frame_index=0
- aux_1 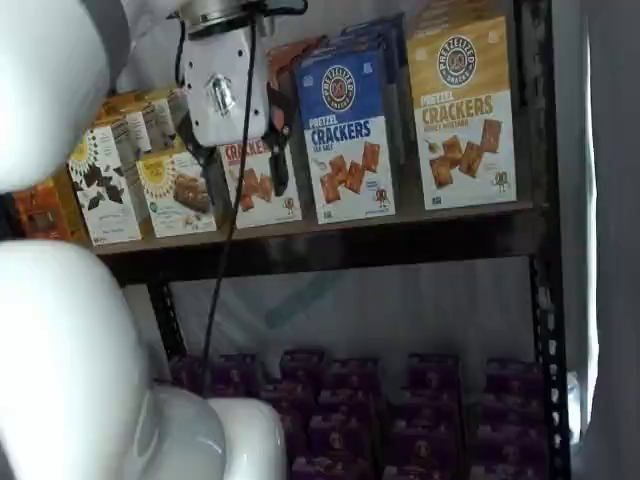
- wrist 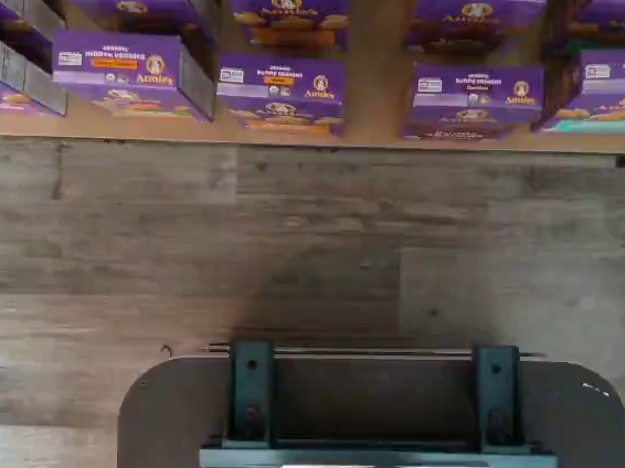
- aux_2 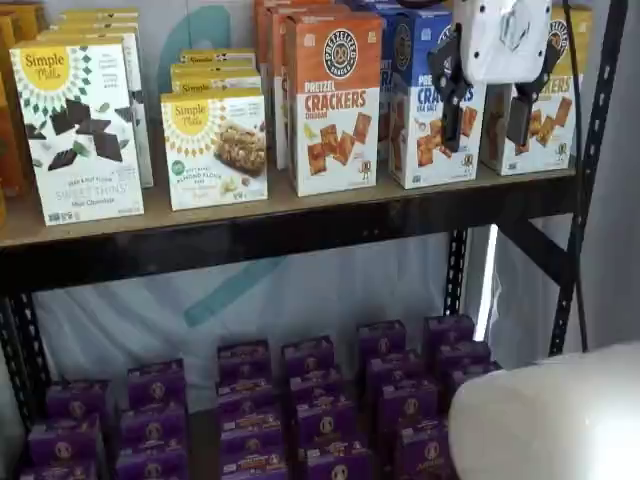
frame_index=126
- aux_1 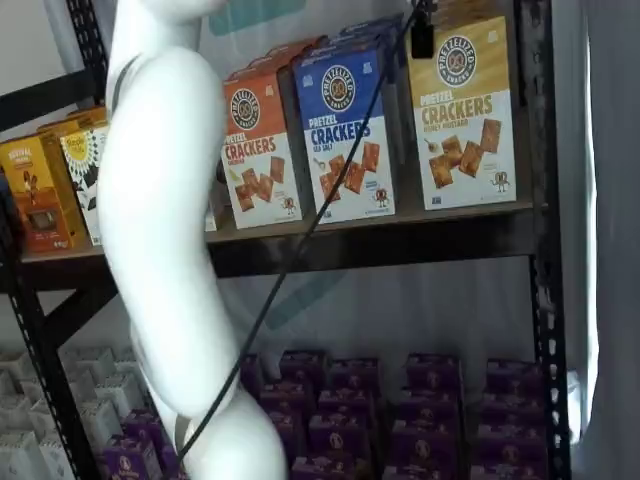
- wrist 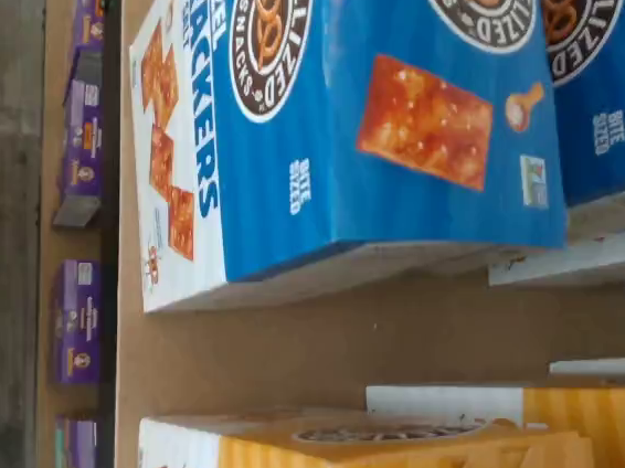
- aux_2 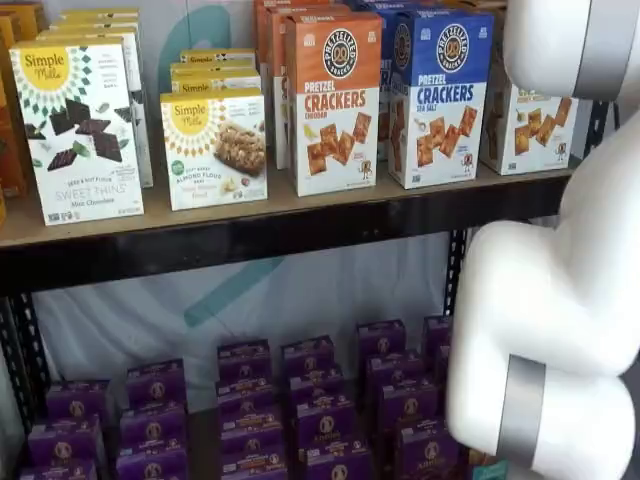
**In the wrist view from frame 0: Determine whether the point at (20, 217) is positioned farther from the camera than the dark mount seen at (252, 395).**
Yes.

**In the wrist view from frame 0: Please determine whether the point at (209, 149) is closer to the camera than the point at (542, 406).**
No.

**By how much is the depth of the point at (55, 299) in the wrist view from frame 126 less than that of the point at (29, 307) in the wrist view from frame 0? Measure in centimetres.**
21.6 centimetres.

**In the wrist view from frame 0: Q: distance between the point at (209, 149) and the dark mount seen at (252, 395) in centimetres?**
Approximately 48.8 centimetres.

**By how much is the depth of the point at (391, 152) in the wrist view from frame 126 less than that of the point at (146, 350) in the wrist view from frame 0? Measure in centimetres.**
86.3 centimetres.

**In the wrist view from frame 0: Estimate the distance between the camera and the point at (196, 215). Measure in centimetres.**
Approximately 102.1 centimetres.

